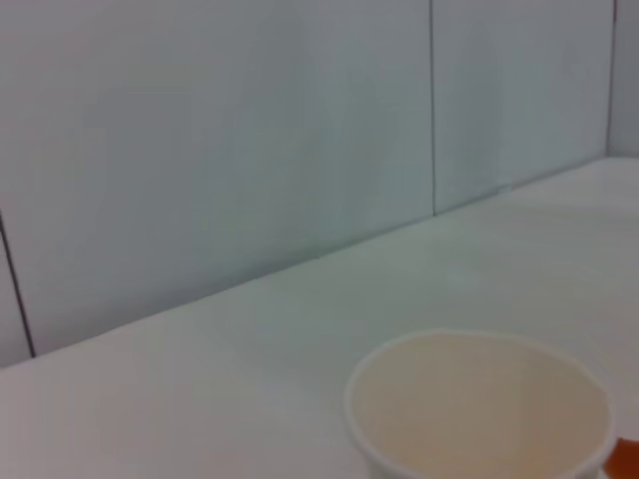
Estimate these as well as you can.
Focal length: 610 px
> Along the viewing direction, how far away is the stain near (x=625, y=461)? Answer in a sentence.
The stain near (x=625, y=461) is at a depth of 0.260 m.
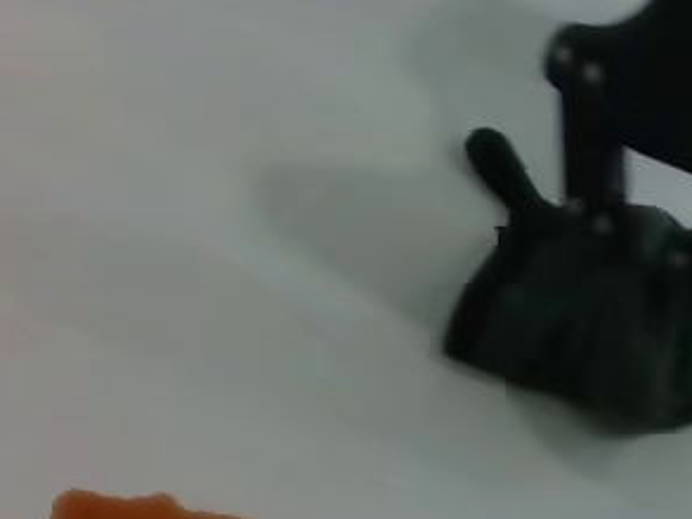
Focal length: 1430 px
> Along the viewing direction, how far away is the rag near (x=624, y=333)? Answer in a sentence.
The rag near (x=624, y=333) is at a depth of 0.401 m.
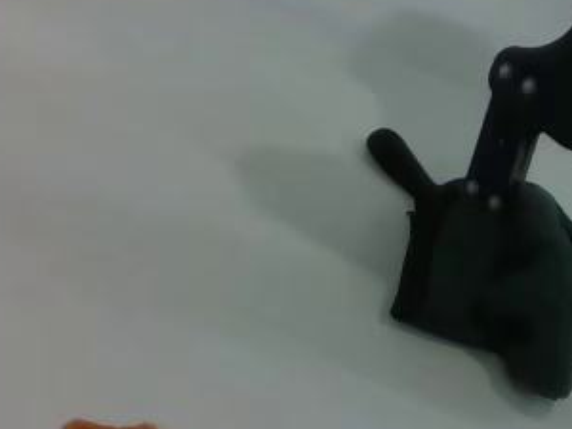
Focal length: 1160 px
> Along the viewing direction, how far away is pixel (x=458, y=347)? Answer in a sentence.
Pixel (x=458, y=347) is at a depth of 0.419 m.
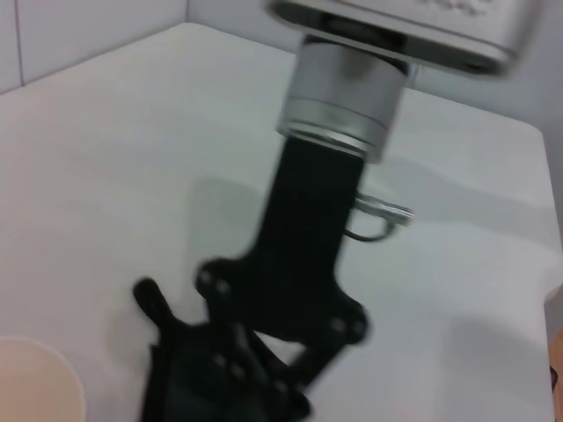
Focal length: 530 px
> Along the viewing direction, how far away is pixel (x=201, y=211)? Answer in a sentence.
Pixel (x=201, y=211) is at a depth of 0.473 m.
